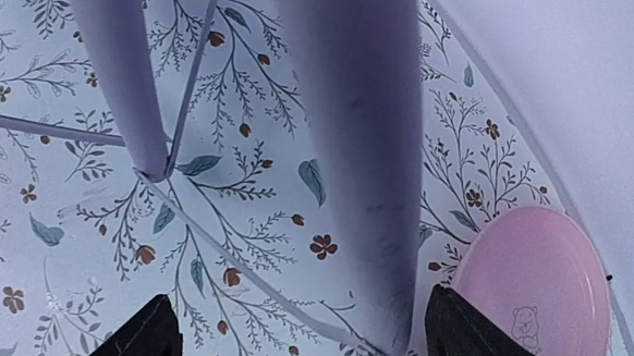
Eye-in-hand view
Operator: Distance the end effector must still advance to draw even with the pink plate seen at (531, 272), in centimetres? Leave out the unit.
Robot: 10.7
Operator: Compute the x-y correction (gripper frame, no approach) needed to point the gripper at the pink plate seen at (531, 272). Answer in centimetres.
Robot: right 18.8 and down 12.6
